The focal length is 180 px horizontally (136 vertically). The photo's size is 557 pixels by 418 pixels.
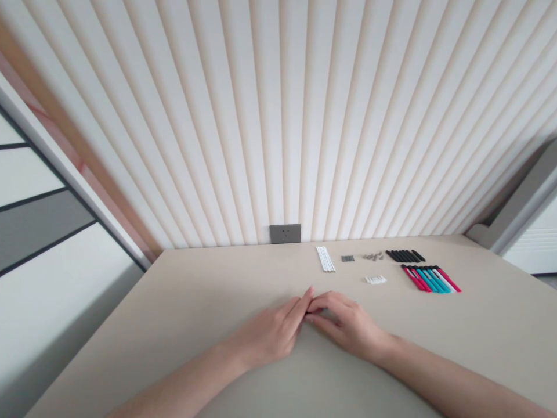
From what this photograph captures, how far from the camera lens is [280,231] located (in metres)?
0.522

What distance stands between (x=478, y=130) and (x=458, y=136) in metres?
0.043

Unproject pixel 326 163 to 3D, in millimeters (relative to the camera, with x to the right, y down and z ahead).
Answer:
(268, -337, 987)

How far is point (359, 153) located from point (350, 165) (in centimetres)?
9.1

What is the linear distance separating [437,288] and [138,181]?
28.04 inches

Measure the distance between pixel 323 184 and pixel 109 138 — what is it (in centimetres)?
93.1

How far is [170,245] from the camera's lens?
57.1cm

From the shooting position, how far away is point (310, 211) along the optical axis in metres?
1.216

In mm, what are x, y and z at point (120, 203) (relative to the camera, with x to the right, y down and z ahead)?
(-359, -18, 461)

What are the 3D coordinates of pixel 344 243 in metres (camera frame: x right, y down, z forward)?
(0.199, 0.136, 0.539)

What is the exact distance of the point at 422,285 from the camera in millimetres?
383

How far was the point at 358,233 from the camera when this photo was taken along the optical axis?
1.350m

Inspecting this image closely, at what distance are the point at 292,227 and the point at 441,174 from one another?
417 millimetres

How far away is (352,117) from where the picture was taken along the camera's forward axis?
812 millimetres

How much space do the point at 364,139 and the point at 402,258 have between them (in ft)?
2.534

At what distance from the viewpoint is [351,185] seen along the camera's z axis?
1.080m

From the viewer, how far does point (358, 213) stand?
4.001ft

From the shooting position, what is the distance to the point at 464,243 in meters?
0.519
